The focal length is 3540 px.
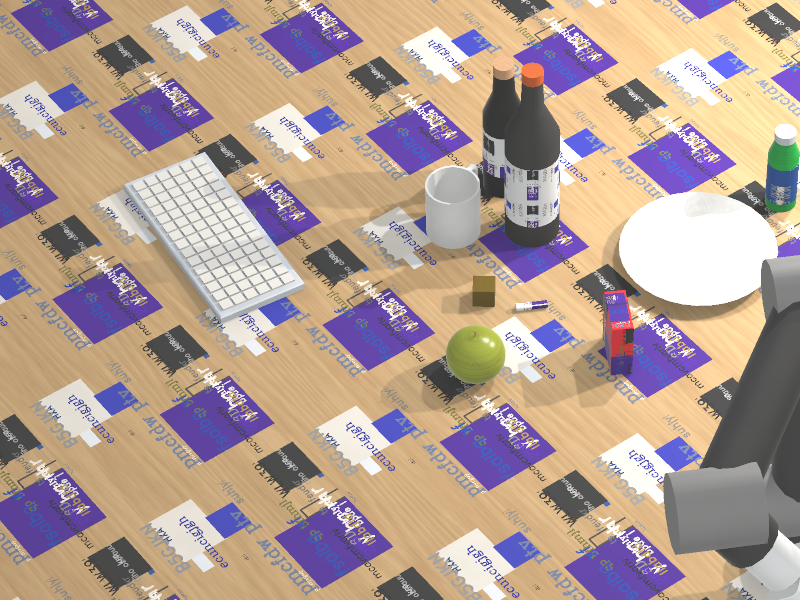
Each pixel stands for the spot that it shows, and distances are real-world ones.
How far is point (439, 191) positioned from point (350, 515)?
1.841 ft

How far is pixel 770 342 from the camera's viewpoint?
413.5 centimetres

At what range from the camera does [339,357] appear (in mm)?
4790

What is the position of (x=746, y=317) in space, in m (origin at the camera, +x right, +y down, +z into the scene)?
(0.472, 0.024, 4.822)

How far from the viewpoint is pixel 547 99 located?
5.126 meters

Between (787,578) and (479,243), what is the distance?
0.995 m

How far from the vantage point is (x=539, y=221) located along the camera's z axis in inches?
192.37

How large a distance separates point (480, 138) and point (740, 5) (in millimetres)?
476

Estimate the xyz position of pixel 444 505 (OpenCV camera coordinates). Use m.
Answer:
(0.058, 0.267, 4.607)

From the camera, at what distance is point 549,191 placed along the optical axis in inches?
191.06

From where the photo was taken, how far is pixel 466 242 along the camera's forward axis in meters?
4.921

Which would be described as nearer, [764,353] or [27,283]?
[764,353]

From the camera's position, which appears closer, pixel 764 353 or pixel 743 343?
pixel 764 353

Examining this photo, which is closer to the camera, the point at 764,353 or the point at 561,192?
the point at 764,353

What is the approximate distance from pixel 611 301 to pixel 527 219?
222mm

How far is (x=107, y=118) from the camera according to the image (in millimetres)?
5121

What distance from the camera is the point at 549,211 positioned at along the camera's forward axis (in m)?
4.882
